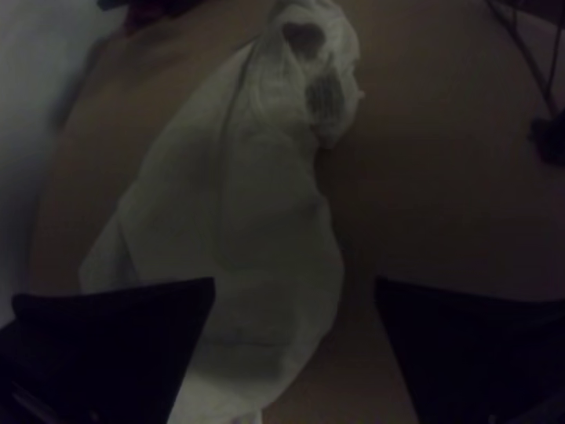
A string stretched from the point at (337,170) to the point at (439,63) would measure 16.4 cm.
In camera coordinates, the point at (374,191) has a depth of 19.7 cm.
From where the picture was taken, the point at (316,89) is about 18.8 cm away.
